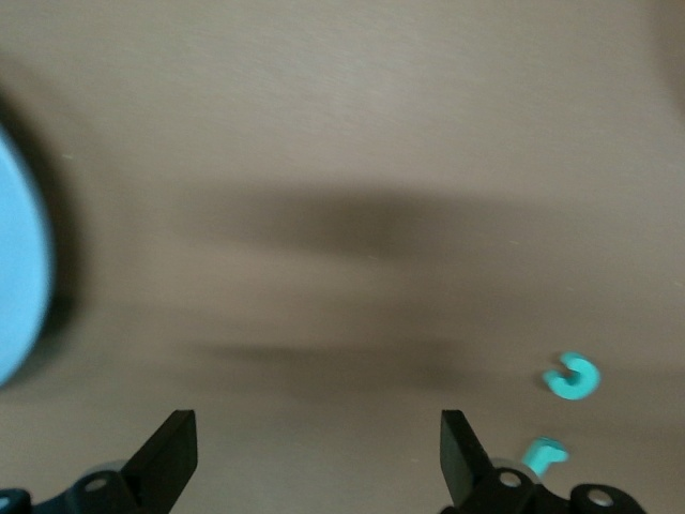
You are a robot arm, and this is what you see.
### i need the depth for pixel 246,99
191 mm.

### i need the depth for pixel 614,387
229 mm.

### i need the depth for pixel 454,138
194 mm.

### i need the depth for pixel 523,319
218 mm.

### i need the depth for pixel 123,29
183 mm.

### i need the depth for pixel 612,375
227 mm.

